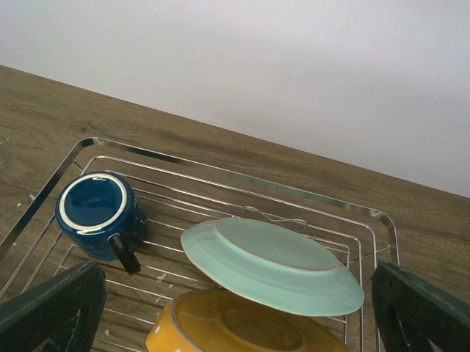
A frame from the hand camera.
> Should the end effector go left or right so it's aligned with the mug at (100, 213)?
Left
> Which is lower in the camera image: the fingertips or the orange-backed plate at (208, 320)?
The orange-backed plate at (208, 320)
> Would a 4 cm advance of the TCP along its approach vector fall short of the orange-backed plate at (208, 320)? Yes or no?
Yes
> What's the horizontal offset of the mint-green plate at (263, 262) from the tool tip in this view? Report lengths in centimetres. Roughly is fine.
2 cm right
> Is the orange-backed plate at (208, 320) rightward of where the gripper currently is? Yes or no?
No
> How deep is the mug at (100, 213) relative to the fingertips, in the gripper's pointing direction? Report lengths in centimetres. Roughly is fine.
About 19 cm
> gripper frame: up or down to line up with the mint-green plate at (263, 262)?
Down
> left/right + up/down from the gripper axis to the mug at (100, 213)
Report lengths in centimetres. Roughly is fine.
15 cm left and 9 cm down
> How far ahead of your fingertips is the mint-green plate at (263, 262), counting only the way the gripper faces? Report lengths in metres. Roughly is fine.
About 0.12 m
